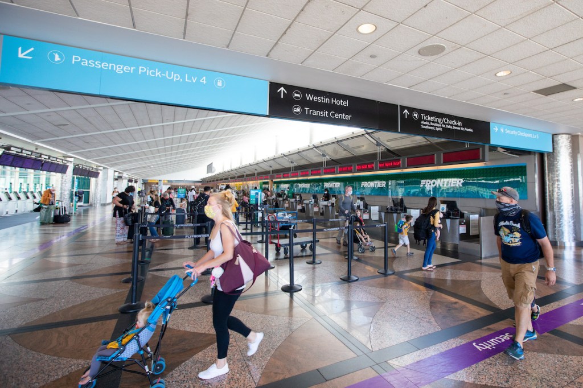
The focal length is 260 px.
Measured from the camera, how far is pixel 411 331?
3266mm

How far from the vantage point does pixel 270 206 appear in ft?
61.3

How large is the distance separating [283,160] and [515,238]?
69.4ft

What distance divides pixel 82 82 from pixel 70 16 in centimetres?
80

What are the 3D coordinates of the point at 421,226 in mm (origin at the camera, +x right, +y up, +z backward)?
(2977, -752, -6070)

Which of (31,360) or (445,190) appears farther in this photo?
(445,190)

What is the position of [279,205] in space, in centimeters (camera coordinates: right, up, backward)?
(-92, -87, -2080)

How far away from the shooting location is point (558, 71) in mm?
4566

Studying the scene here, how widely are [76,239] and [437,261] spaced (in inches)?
436

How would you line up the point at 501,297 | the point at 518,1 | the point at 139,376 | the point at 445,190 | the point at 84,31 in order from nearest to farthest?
the point at 139,376
the point at 518,1
the point at 84,31
the point at 501,297
the point at 445,190

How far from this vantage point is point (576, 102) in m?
6.09

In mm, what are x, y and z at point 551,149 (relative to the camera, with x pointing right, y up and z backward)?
(8846, 1518, -8969)

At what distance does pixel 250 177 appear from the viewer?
1379 inches

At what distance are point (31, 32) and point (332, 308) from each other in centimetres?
553

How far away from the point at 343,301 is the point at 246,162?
29.2 m

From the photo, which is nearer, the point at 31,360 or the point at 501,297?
the point at 31,360

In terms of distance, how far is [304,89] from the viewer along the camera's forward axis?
208 inches

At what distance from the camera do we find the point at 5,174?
14.7m

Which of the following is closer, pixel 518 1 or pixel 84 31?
pixel 518 1

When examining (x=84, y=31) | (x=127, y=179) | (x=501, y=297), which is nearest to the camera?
(x=84, y=31)

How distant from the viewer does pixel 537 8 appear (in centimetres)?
298

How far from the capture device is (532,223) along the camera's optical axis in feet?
9.28

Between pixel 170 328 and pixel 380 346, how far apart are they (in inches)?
99.4
